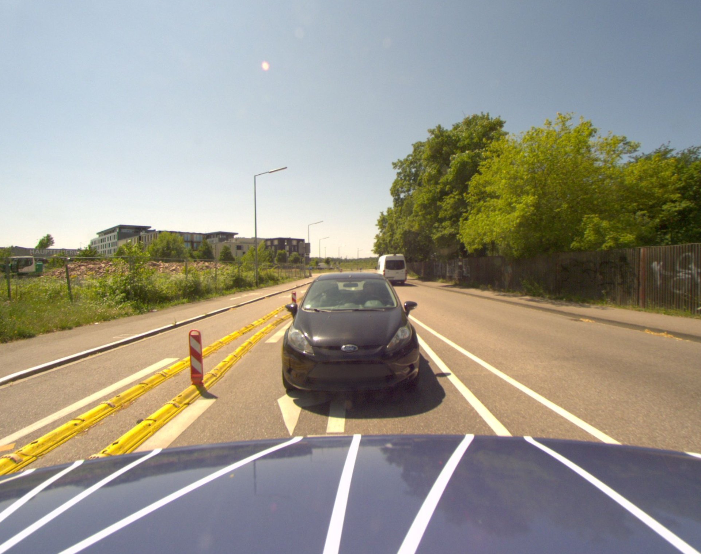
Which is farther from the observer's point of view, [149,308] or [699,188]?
[699,188]

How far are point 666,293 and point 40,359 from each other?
15834 mm

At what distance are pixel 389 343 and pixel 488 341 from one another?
4393 mm

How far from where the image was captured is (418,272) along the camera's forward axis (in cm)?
3754

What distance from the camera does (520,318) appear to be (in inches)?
426

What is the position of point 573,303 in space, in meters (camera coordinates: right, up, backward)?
(9.00, -1.05, -13.19)

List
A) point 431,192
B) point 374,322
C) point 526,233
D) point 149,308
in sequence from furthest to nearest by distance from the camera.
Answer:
point 431,192 → point 526,233 → point 149,308 → point 374,322

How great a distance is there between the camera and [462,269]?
25271mm

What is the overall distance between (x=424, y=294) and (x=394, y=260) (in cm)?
685

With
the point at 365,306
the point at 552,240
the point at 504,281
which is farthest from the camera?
the point at 504,281

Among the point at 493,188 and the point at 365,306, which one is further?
the point at 493,188

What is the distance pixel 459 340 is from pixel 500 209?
937 centimetres

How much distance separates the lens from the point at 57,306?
1248 cm

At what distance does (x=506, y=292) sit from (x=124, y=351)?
17662mm

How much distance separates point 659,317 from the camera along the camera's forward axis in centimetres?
975

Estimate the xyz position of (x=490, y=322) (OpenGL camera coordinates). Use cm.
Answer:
(425, -138, -998)

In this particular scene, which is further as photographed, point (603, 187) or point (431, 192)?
point (431, 192)

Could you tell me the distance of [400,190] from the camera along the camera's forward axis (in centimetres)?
3629

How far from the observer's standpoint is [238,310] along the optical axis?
14033 millimetres

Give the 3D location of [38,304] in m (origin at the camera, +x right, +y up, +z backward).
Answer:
(-11.54, -1.02, -12.67)

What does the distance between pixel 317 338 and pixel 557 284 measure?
48.0 feet

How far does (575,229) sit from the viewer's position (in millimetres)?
13232

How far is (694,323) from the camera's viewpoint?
872cm
